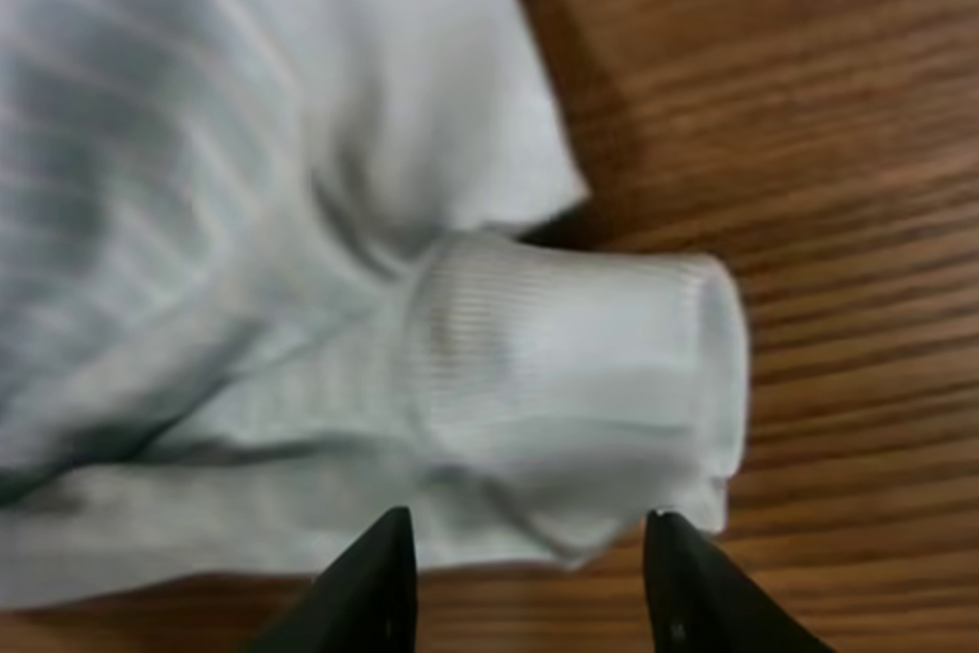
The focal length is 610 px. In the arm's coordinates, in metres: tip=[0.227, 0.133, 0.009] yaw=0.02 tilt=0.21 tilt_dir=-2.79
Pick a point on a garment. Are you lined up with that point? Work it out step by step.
Garment: pixel (275, 353)
Where the gripper would land: (560, 472)
Offset right in the picture ~ -0.057 m
Offset up in the picture ~ 0.014 m
Picture right, in the arm's axes = (cos(yaw), sin(yaw)) = (cos(0.02), sin(0.02)) = (1.000, 0.020)
Picture up, in the arm's axes = (-sin(yaw), cos(yaw)) = (-0.020, 1.000)
Move = offset right * picture right + offset up * picture up = -0.057 * (1.000, 0.020) + 0.014 * (-0.020, 1.000) = (-0.057, 0.013) m
Goal = tip + move = (0.227, 0.133) + (-0.057, 0.013) = (0.170, 0.146) m
Distance to move = sqrt((-0.057)**2 + 0.013**2) = 0.058 m
Lined up (within 0.02 m)? 0.058 >= 0.02, so no
